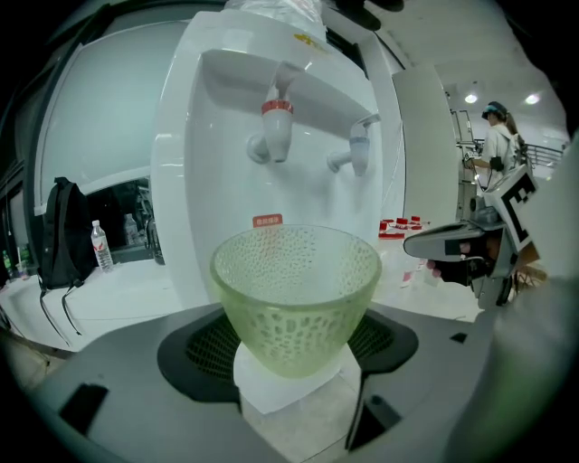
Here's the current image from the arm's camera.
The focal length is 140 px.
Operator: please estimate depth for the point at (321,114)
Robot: 5.8 inches.
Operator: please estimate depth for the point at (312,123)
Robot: 5.7 inches.
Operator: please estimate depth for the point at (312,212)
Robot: 6.8 inches.
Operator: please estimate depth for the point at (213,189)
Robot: 4.1 inches.
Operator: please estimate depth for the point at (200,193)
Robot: 3.8 inches.
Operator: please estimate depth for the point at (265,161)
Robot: 5.0 inches.
